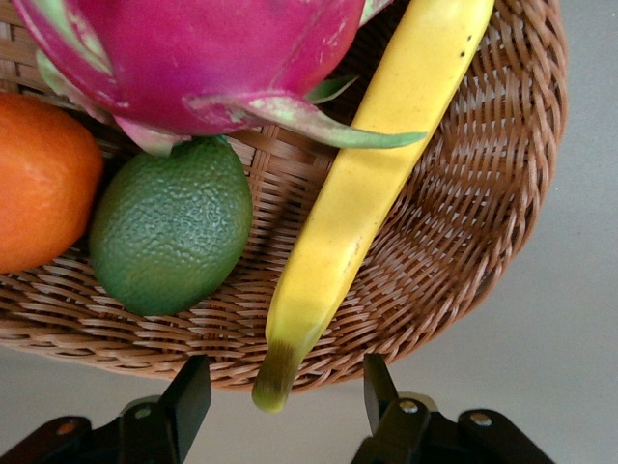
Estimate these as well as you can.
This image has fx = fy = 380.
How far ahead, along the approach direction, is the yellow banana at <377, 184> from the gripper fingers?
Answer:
0.015 meters
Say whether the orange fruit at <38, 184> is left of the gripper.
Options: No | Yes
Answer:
Yes
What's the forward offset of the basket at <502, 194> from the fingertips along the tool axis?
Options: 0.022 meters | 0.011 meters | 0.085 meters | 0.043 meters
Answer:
0.022 meters
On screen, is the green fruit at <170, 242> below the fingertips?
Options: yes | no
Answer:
no
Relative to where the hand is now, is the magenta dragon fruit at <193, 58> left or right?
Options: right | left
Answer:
left
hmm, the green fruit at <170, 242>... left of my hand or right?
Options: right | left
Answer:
left
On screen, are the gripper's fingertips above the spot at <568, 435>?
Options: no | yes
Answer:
yes
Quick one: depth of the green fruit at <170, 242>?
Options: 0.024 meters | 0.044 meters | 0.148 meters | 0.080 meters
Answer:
0.148 meters
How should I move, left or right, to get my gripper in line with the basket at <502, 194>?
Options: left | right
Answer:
right
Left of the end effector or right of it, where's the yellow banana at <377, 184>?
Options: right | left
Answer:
right
